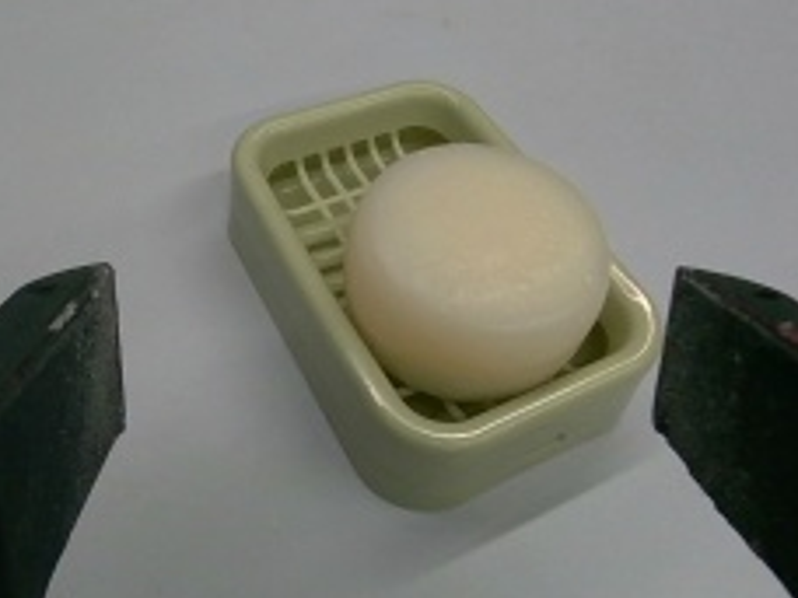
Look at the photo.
Can I get the width of the round cream soap bar?
Roughly 2.5 inches
What's the as-the-crow-flies distance from the round cream soap bar at pixel (477, 246) to the pale green soap dish at pixel (435, 449)?
Roughly 1.9 inches
